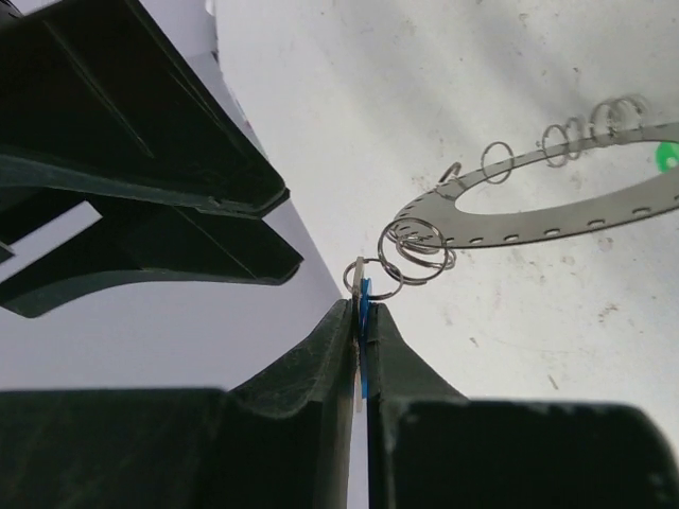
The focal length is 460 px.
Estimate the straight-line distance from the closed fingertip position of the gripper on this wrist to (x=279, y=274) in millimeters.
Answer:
54

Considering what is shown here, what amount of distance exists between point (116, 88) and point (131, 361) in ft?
1.958

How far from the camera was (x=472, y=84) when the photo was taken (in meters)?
0.302

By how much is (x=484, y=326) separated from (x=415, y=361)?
0.325m

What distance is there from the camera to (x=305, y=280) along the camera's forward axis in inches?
30.27

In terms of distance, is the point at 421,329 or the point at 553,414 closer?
the point at 553,414

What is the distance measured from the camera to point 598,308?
27.2 cm

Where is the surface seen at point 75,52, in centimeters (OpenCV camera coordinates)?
(-7.7, -5.9, 14.1)

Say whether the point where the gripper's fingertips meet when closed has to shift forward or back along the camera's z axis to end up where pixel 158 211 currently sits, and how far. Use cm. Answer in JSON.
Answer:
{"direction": "forward", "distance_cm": 5.2}

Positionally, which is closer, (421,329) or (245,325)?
(421,329)

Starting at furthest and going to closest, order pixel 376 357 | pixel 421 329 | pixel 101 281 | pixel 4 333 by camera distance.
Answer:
1. pixel 4 333
2. pixel 421 329
3. pixel 101 281
4. pixel 376 357

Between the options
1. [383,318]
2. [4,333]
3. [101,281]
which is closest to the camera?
[383,318]

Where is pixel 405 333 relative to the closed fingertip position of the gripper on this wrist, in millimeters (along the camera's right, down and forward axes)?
(74, 77, 405)

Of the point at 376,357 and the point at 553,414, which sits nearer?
the point at 553,414

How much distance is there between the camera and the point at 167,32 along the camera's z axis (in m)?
0.853

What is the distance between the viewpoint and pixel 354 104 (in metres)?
0.458

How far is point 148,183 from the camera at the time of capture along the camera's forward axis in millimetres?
135

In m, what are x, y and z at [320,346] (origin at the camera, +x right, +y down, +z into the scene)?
(-0.004, 0.020, 0.102)

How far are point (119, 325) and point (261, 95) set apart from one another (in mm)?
396

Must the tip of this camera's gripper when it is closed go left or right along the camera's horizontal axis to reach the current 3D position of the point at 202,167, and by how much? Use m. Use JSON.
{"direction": "left", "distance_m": 0.048}

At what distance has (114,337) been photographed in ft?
2.198

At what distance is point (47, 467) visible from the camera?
3.1 centimetres

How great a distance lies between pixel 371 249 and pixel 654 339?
0.344 m

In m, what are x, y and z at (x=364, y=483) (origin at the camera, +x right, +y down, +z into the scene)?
(0.003, 0.028, 0.055)

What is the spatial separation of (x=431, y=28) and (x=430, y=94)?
0.154ft

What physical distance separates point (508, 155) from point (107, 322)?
1.980 ft

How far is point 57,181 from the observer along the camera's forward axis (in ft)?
0.447
